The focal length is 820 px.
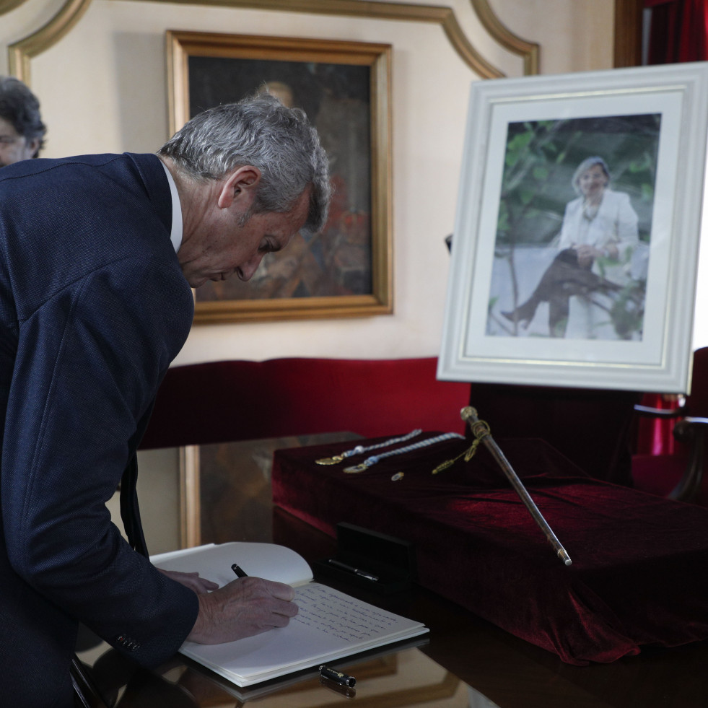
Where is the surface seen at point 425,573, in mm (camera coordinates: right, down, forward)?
(127, 390, 1454)

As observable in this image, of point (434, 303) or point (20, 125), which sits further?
point (434, 303)

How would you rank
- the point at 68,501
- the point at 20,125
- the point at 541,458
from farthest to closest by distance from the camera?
the point at 20,125 → the point at 541,458 → the point at 68,501

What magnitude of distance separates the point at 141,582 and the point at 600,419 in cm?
237

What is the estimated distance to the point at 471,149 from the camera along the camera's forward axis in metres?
2.42

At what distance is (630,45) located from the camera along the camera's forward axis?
187 inches

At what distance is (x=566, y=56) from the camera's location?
15.7 feet

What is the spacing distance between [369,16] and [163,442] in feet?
8.12

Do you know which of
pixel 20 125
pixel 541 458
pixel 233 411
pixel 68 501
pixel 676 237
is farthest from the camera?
pixel 233 411

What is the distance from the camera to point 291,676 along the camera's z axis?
1.14m

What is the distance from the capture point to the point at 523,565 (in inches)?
49.3

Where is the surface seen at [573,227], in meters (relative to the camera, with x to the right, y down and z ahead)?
(0.63, -0.37, 2.37)

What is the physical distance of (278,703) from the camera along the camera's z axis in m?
1.07

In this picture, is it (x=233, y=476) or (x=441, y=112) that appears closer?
(x=233, y=476)

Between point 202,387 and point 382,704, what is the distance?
3.17 meters

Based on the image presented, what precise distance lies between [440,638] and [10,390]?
0.73 m

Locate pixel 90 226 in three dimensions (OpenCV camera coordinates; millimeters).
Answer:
(-338, -164, 1051)

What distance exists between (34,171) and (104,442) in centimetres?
39

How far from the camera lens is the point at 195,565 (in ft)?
4.98

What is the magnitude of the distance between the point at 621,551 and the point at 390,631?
1.28 ft

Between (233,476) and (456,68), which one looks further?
(456,68)

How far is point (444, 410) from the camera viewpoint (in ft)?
15.1

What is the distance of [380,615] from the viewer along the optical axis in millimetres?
1318
